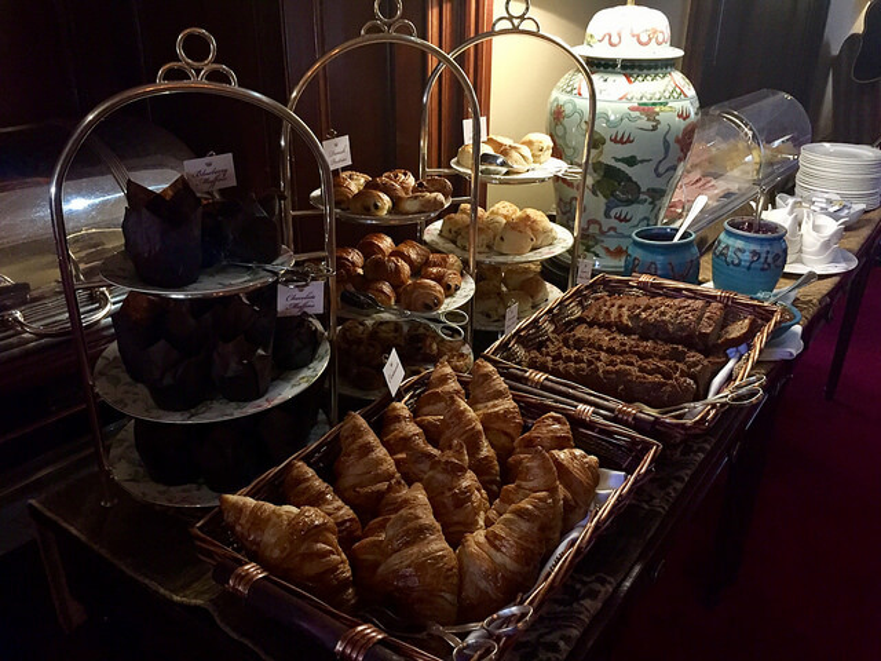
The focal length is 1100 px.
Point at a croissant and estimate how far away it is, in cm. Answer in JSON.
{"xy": [419, 565], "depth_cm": 102.5}
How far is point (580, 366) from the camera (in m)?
1.439
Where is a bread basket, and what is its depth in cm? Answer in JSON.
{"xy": [621, 409], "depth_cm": 132.2}
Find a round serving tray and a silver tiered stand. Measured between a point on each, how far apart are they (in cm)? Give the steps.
Round serving tray: pixel (205, 409), depth ≈ 117.0 cm
Silver tiered stand: pixel (161, 90), depth ≈ 110.9 cm
Gap across the image ≈ 32.7 cm
Depth gap = 117.0 − 110.9 = 6.1 cm
Total distance = √(gap across the image² + depth gap²) = √(32.7² + 6.1²) = 33.3 cm
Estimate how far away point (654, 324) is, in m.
1.545
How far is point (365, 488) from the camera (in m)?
1.144
